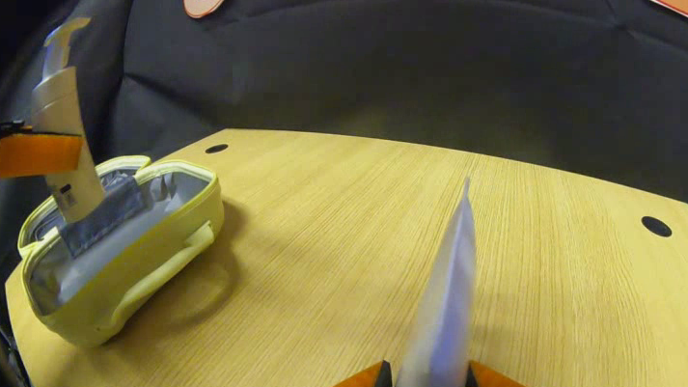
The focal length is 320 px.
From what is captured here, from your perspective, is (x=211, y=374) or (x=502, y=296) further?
(x=502, y=296)

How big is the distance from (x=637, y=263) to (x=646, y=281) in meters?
0.032

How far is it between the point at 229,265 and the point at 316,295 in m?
0.114

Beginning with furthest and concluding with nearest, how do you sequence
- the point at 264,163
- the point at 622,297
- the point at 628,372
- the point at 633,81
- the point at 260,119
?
1. the point at 260,119
2. the point at 264,163
3. the point at 633,81
4. the point at 622,297
5. the point at 628,372

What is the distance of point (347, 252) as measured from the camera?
1.029 feet

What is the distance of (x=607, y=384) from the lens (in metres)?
0.125

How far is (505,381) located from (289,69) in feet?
2.036

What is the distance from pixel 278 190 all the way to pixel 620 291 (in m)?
0.455

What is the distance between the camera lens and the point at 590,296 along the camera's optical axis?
0.678ft

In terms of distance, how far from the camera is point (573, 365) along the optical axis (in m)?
0.152

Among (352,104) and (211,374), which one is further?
(352,104)

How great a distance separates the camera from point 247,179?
49.5 cm

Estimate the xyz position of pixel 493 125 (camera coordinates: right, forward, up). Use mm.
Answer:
(231, 448, 131)

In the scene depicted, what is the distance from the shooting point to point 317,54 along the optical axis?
20.25 inches

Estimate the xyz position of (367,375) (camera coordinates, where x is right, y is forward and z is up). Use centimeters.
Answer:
(0.6, 11.9, -9.3)

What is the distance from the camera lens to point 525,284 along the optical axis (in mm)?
239

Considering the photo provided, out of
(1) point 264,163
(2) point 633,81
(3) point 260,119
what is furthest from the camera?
(3) point 260,119

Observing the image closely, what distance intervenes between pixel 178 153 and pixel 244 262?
1.688ft

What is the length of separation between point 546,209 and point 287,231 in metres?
0.327

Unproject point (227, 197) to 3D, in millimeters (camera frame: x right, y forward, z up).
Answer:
(-180, 453, -2)

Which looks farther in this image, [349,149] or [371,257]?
[349,149]

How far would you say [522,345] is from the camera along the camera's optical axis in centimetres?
18.3

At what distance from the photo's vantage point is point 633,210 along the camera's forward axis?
1.008 feet
